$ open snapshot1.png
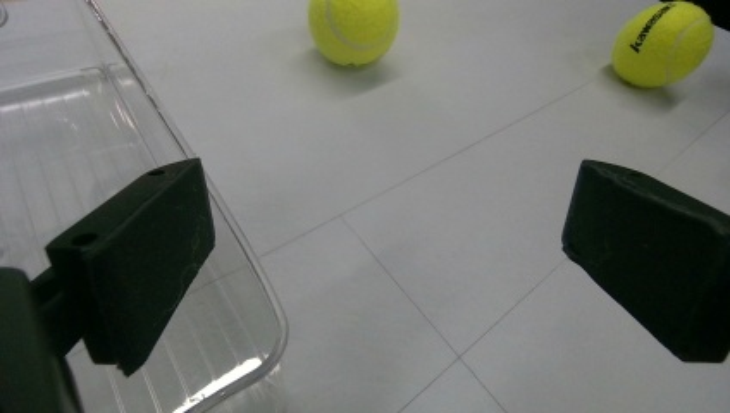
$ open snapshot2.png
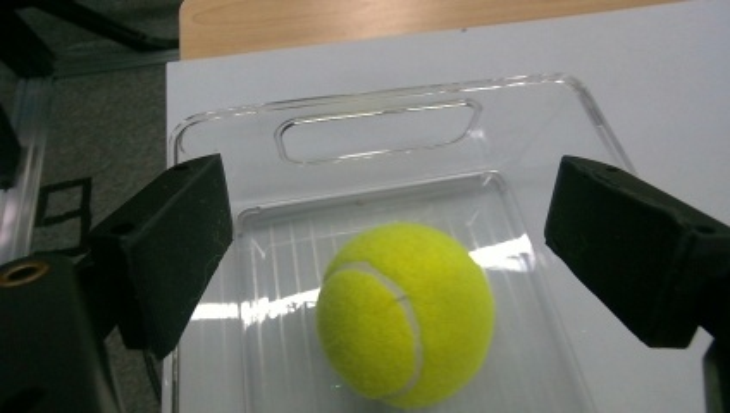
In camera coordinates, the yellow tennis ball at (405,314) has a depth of 11.3 cm.
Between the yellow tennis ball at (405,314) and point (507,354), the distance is 8.8 cm.
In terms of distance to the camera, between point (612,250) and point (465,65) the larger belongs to point (465,65).
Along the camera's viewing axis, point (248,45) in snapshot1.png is 29.3 cm out.
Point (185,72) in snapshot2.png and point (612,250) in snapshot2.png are 25.1 cm apart.
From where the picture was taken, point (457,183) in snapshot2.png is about 21.0 cm away.
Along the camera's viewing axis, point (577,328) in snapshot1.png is 18.4 cm out.
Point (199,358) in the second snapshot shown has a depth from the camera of 16.6 cm.
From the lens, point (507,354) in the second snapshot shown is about 17.2 cm away.
